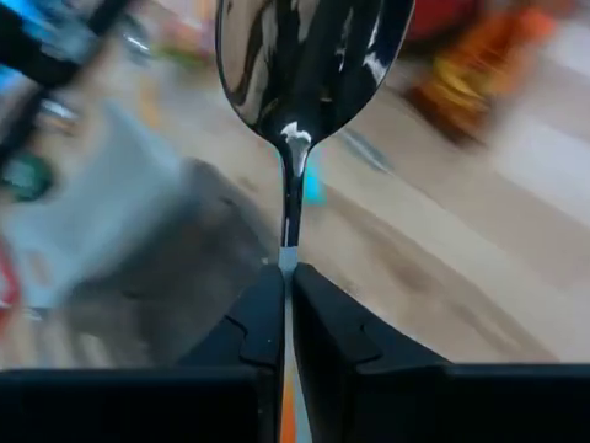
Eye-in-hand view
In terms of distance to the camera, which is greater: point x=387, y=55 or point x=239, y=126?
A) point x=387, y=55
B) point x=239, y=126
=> B) point x=239, y=126
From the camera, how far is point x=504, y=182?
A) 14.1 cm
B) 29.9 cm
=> B) 29.9 cm
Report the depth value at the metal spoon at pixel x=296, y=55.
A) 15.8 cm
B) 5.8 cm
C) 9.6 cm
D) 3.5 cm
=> C) 9.6 cm
